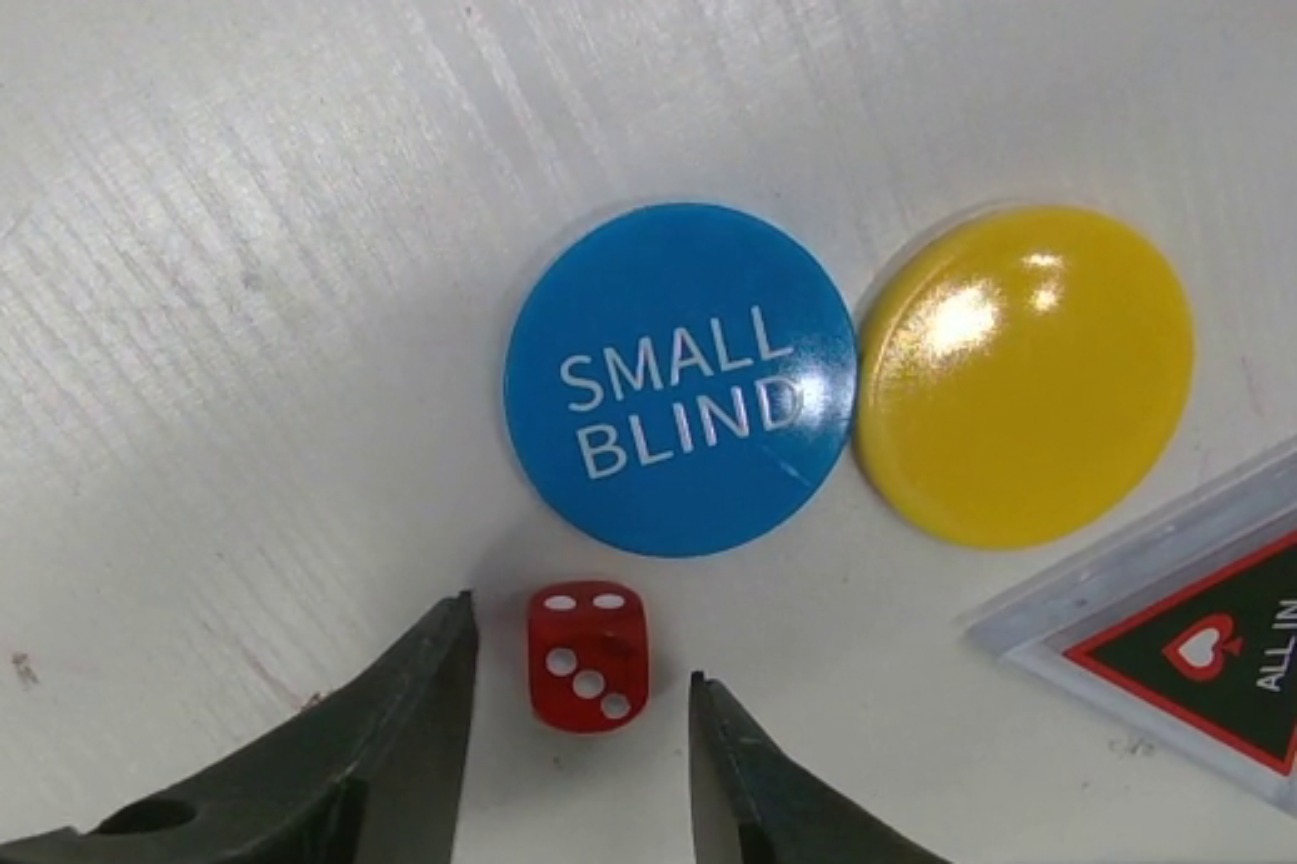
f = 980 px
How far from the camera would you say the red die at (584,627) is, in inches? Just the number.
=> 5.5
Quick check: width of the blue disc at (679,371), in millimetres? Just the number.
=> 49
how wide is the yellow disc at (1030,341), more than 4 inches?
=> no
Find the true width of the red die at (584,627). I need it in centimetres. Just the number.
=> 1.7
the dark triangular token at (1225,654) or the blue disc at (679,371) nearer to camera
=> blue disc
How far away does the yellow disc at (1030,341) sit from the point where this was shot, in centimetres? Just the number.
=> 13.9
